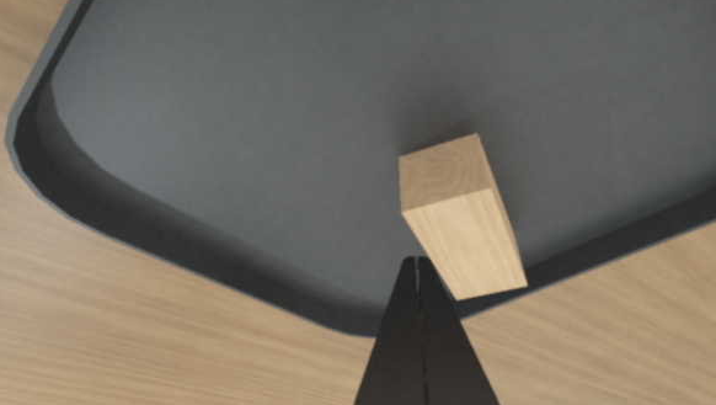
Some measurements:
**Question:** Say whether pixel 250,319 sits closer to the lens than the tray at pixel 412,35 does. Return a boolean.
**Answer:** False

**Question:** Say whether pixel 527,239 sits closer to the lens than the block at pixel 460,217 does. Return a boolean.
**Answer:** False

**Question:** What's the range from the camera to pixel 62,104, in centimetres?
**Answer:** 14.2

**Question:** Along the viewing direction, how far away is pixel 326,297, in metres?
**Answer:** 0.234

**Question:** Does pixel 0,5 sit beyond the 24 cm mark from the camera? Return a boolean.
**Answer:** False

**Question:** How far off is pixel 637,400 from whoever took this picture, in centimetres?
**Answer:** 36.1

